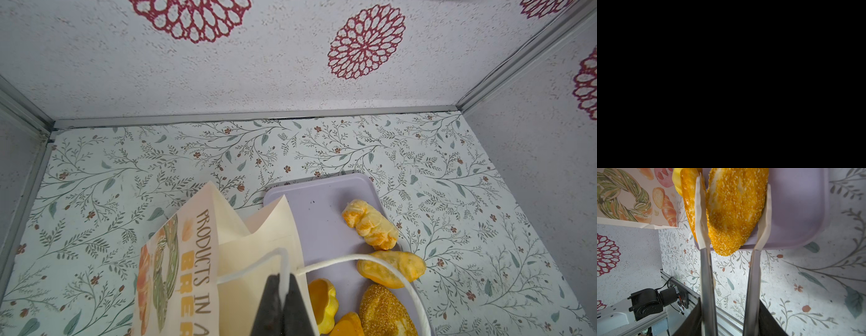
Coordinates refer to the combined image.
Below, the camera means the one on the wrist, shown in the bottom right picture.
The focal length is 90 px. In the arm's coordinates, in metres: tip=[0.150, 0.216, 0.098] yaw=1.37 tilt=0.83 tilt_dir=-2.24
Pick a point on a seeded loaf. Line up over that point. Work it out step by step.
Seeded loaf: pixel (735, 211)
Spot straight below the gripper: (765, 277)
Offset right in the image ≈ -0.016 m
Offset up in the image ≈ 0.090 m
Image right, in the arm's axes = (cos(yaw), sin(yaw)) = (cos(1.37), sin(1.37)) = (0.199, 0.980)
Image up, in the arm's axes = (-sin(yaw), cos(yaw)) = (-0.980, 0.199)
Move = offset right × image right + offset up × image up = -0.016 × (0.199, 0.980) + 0.090 × (-0.980, 0.199) = (-0.091, 0.002) m
New position = tip + move = (0.150, 0.216) + (-0.091, 0.002) = (0.059, 0.218) m
Length of the move = √((-0.091)² + 0.002²) = 0.091 m
Already lined up (within 0.02 m)? 0.091 ≥ 0.02, so no
